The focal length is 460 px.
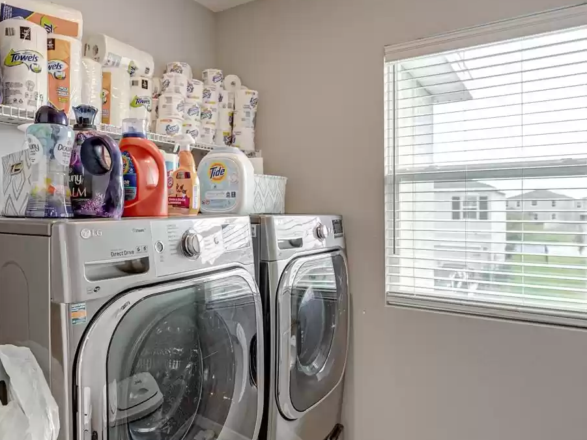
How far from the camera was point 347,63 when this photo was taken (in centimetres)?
244

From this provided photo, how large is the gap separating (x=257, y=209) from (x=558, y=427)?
4.90 feet

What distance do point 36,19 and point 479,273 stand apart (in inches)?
81.2

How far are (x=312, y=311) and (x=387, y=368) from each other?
0.59 metres

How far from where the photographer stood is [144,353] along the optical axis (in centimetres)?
118

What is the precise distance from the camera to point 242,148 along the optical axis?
2.57m

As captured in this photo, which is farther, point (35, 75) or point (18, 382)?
point (35, 75)

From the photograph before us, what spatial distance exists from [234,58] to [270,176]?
885 mm

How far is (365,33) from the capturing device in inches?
94.1

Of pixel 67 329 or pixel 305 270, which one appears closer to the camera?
pixel 67 329

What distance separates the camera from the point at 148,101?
2.01 m

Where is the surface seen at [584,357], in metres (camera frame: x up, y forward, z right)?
(-0.53, 2.02, 1.10)

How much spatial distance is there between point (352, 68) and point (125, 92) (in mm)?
1162

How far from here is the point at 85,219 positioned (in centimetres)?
115

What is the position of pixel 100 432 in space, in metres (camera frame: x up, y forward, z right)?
(-0.49, 1.02, -0.45)

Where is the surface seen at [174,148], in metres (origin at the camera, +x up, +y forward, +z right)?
(0.37, 2.28, -0.61)

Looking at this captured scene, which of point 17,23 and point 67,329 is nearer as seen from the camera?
point 67,329

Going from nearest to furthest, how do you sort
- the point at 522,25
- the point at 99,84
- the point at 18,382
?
the point at 18,382, the point at 99,84, the point at 522,25

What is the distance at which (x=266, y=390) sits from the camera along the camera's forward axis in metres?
1.70

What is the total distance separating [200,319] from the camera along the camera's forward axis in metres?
1.37

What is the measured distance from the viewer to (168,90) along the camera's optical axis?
7.07 feet

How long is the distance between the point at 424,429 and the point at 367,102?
1.57 meters

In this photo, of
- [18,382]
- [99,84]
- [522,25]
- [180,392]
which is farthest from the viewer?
[522,25]
